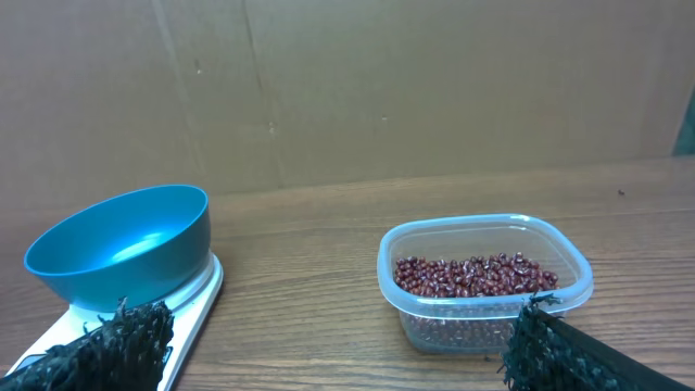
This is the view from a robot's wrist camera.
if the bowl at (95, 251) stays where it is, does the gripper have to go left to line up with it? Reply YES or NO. YES
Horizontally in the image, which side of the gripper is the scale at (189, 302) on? left
